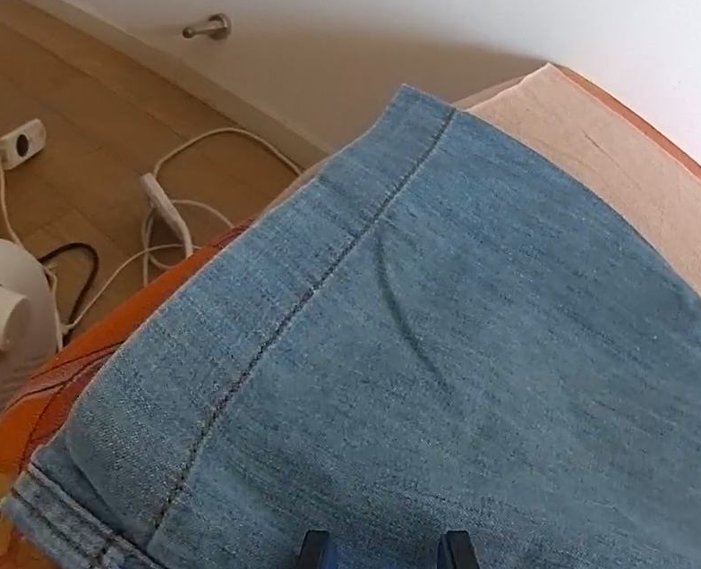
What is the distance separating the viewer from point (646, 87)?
51.7cm

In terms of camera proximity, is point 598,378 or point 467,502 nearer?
point 467,502

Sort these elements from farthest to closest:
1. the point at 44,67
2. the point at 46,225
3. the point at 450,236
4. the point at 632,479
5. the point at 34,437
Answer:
the point at 44,67
the point at 46,225
the point at 450,236
the point at 632,479
the point at 34,437

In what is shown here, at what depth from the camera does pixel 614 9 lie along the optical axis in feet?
1.62

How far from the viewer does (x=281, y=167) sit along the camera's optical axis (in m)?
0.79

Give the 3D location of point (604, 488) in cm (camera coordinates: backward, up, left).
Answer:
(-14.3, -5.8, -7.5)

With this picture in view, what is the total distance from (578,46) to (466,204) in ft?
1.48

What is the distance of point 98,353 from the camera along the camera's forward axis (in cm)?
13.2

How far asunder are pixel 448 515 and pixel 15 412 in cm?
11.0

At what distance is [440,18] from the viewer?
0.61m

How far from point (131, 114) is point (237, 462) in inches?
30.51

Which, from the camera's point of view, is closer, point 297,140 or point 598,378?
point 598,378

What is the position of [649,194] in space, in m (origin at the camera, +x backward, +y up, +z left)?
(-0.350, 0.073, -0.208)

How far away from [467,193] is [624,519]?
136 mm

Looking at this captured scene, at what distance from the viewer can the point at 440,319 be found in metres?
0.17

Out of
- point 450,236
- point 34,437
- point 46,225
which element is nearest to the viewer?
point 34,437

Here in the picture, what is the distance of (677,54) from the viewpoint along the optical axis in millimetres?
480

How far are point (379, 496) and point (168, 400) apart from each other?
5.2 cm

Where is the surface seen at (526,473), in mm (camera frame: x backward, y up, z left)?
(-136, -50, -47)

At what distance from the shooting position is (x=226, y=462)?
11.4 cm

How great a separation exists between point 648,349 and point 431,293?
3.73 inches

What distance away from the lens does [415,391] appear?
0.14 meters

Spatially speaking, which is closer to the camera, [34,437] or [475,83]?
[34,437]
